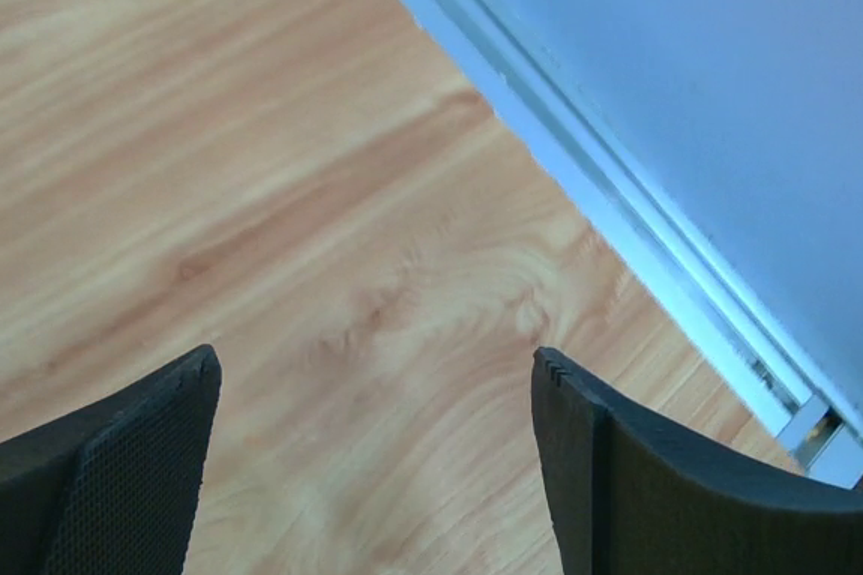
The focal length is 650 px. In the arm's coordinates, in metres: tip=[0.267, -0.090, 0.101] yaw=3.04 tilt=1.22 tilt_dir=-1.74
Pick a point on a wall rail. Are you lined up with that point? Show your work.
Wall rail: at (673, 285)
Where the gripper would land if lowered straight down: (338, 418)
Gap right in the image ≈ 0.151 m
Gap up in the image ≈ 0.066 m
Image right, in the arm's axes = (cos(yaw), sin(yaw)) = (cos(3.04), sin(3.04)) = (-0.995, 0.101)
Image up, in the arm's axes = (-sin(yaw), cos(yaw)) = (-0.101, -0.995)
Move = gap right · image right + gap up · image up = 0.151 · (-0.995, 0.101) + 0.066 · (-0.101, -0.995) = (-0.157, -0.050) m
Target = tip + move = (0.267, -0.090) + (-0.157, -0.050) = (0.110, -0.140) m
Distance to move = √((-0.157)² + (-0.050)²) = 0.165 m
Lined up (within 0.02 m)? 0.165 ≥ 0.02, so no
